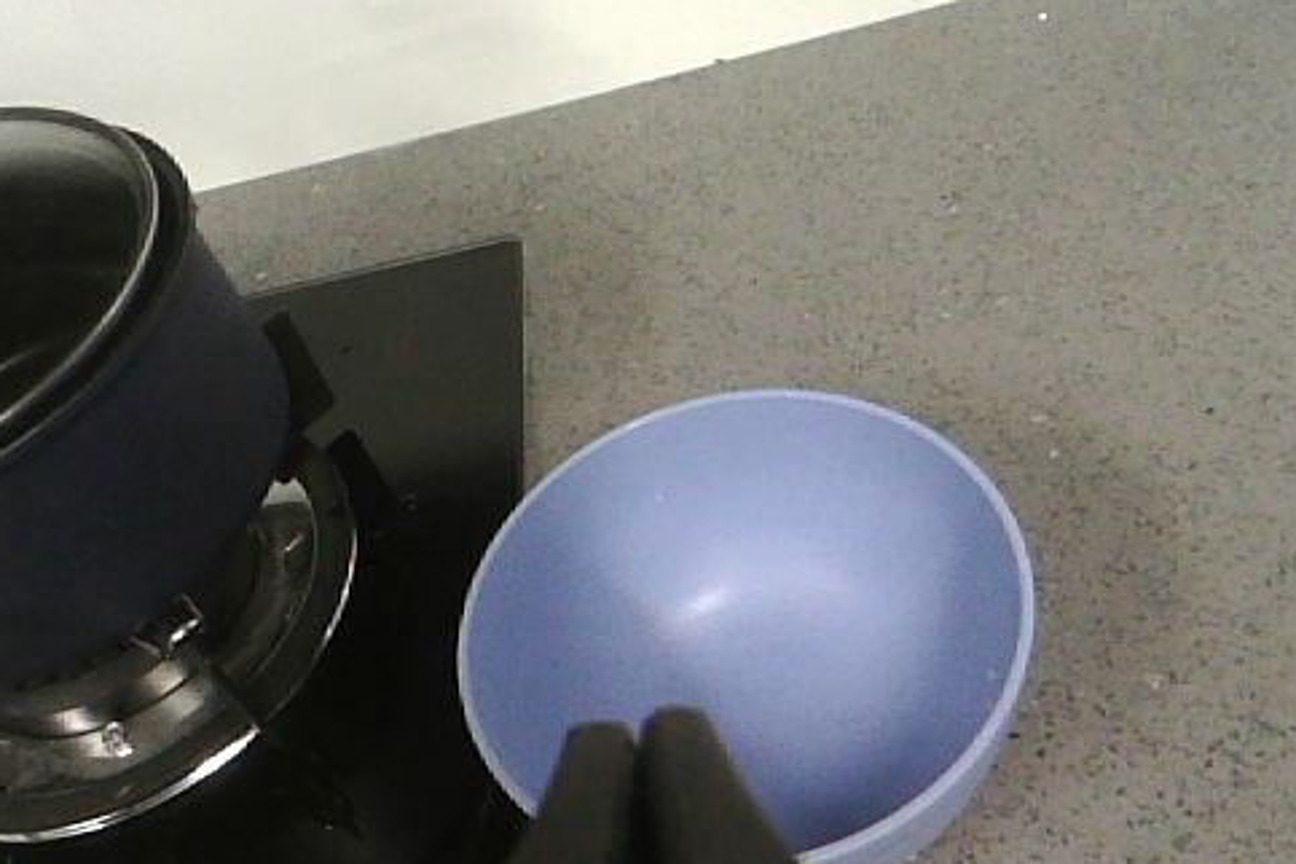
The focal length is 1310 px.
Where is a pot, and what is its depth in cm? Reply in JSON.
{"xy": [33, 390], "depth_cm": 33.5}
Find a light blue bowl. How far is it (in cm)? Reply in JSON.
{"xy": [790, 564], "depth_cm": 41.8}
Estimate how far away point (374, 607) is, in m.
0.463
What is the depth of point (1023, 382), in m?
0.465
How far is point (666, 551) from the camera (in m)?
0.418
